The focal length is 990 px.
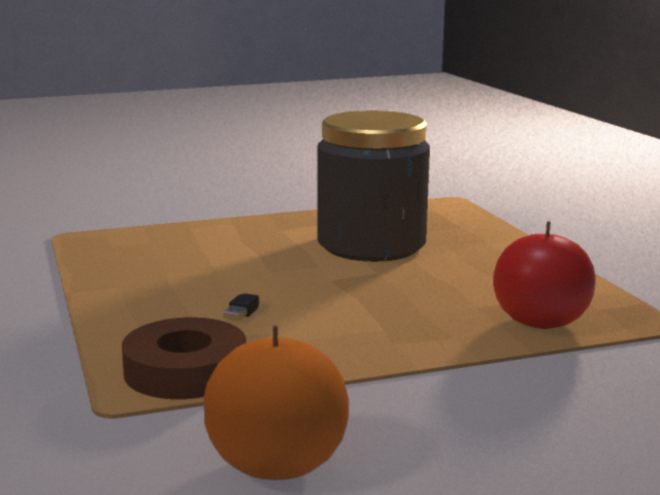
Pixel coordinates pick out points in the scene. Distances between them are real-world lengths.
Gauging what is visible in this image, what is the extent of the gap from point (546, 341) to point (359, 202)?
188 mm

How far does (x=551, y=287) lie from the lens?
1.989ft

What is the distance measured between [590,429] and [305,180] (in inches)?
20.70

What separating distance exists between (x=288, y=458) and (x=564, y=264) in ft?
0.81

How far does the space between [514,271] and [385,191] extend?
150 mm

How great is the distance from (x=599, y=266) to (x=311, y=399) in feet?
1.26

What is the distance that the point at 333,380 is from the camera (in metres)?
0.46

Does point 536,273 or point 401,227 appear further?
point 401,227

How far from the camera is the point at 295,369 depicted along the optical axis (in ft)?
1.47

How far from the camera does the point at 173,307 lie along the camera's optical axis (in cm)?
66.7

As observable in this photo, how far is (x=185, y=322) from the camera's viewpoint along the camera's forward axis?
59.5 centimetres

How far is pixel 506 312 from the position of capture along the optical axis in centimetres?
63.4

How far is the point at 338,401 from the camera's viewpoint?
1.491 ft

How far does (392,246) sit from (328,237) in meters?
0.05

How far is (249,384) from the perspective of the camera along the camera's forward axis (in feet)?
1.45

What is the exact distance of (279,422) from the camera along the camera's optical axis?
0.44 m

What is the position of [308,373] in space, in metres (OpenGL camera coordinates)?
(-0.010, -0.057, -0.448)

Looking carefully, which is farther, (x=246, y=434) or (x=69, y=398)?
(x=69, y=398)

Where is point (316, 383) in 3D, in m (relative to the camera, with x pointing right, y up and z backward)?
(-0.006, -0.062, -0.447)

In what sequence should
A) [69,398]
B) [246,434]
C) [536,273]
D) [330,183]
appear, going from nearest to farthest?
[246,434]
[69,398]
[536,273]
[330,183]

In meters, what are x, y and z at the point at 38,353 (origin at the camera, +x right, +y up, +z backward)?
(-0.180, -0.065, -0.602)

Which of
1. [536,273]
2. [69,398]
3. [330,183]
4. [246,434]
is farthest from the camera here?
[330,183]
